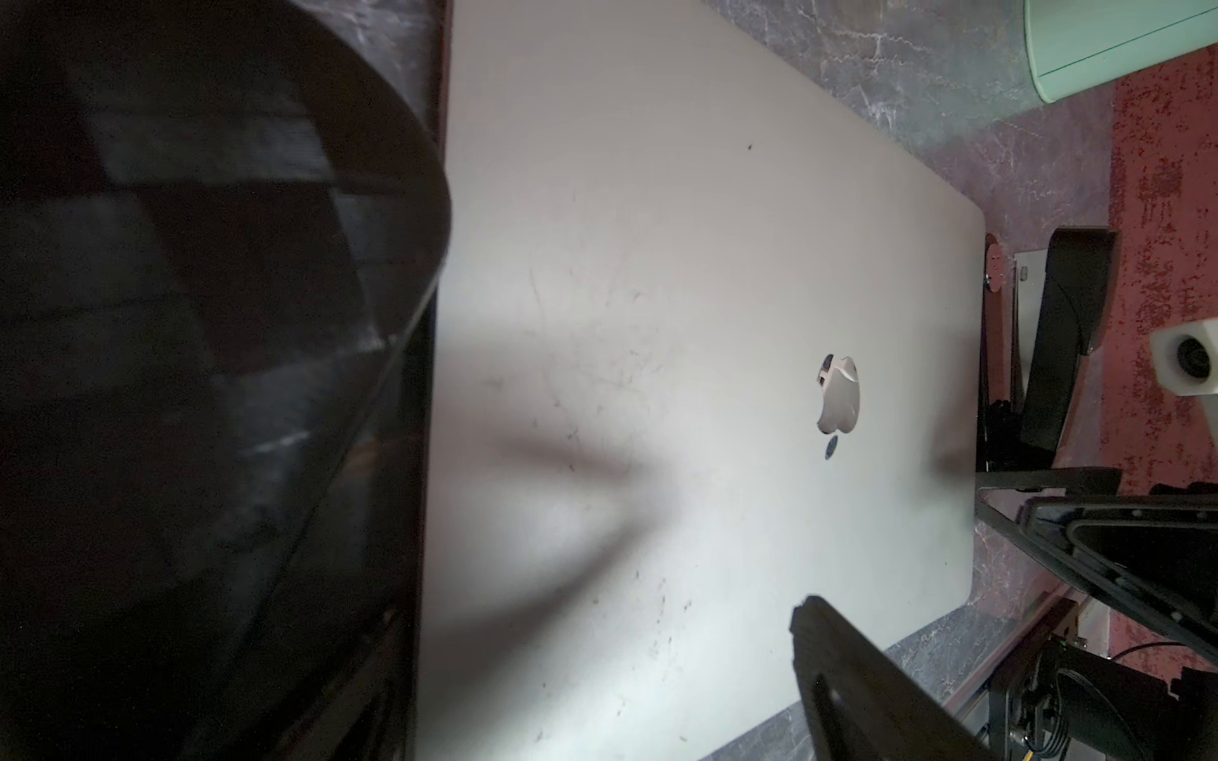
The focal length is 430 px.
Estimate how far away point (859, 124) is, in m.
0.176
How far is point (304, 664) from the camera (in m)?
0.088
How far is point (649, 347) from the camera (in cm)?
11.6
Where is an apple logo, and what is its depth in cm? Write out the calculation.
Pixel: (839, 373)
Edge pixels: (838, 431), (839, 358)
Size in pixels = √((839 − 838)² + (431 − 358)²) = 73 px
Physical size ≈ 2.7 cm
Depth = focal length × physical size ÷ size in pixels = 430 × 2.7 ÷ 73 = 15.9 cm
